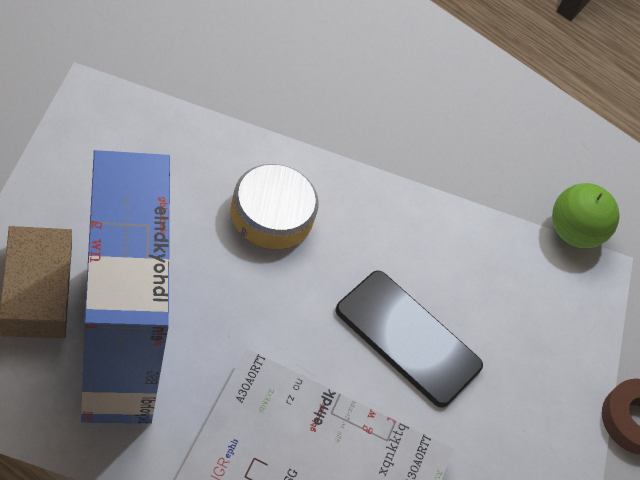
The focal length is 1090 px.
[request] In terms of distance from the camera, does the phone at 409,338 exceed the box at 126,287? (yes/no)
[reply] Yes
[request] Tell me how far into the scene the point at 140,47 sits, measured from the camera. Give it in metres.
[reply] About 1.190 meters
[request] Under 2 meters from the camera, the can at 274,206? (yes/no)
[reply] Yes
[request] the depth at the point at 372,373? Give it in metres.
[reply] About 1.036 meters
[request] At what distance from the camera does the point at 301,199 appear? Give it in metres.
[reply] About 1.083 meters
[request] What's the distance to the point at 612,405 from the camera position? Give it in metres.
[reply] About 1.047 meters
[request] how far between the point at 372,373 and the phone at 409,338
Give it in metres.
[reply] About 0.052 meters
